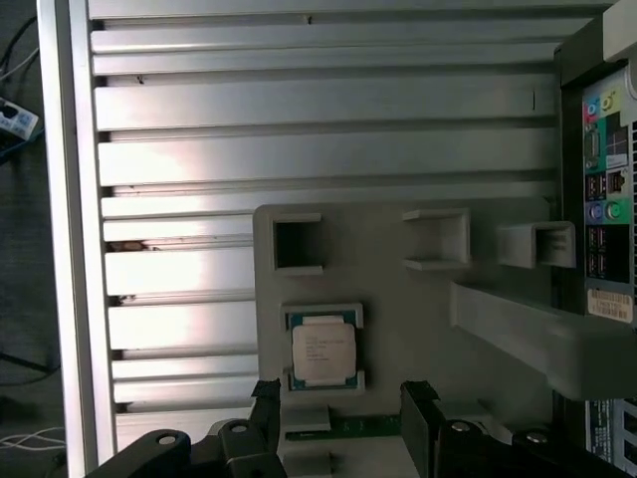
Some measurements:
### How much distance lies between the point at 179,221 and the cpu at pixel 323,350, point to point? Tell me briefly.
Straight line: 138 millimetres.

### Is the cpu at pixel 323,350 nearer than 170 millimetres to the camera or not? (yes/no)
No

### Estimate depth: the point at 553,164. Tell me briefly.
Maybe 291 millimetres.

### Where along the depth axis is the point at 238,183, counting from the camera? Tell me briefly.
286 millimetres or so.

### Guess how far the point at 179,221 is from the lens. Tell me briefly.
Somewhere near 286 millimetres.

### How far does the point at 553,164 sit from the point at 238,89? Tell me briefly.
Looks like 239 millimetres.

